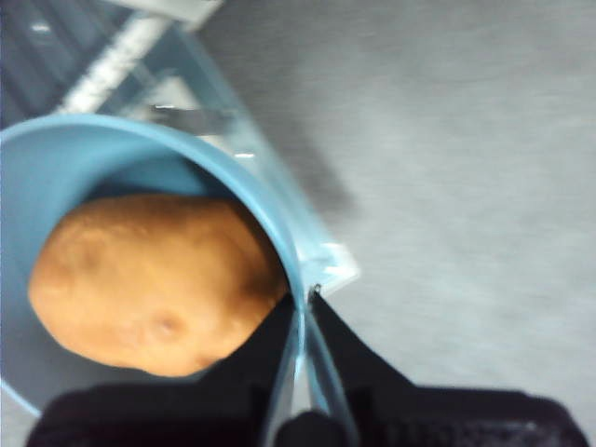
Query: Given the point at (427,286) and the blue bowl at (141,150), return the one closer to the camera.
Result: the blue bowl at (141,150)
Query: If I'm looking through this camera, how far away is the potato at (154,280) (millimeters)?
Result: 123mm
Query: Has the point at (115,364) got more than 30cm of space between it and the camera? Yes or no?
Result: no
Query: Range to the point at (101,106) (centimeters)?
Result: 25.4cm
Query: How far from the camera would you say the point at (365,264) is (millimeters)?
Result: 265mm
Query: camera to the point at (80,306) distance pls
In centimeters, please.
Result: 12.4cm
